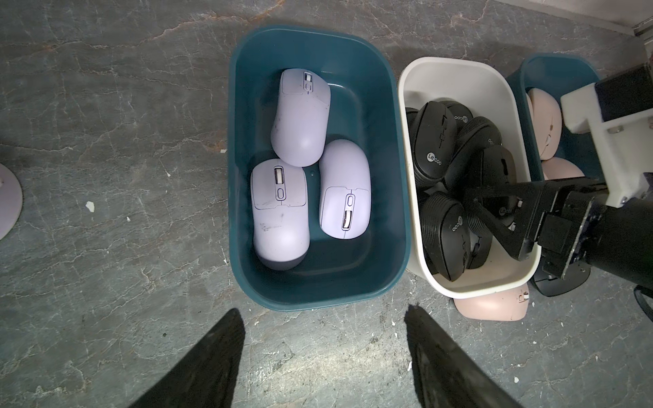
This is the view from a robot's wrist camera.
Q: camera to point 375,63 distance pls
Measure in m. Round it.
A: It's about 0.25 m away.
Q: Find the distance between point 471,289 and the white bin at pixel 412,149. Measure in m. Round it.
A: They're about 0.15 m apart.
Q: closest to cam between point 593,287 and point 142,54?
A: That's point 142,54.
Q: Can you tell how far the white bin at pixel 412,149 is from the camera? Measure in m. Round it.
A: Close to 0.25 m.
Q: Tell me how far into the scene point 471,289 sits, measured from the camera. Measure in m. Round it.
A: 0.23 m.
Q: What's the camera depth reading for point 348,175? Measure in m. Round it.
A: 0.25 m or so.
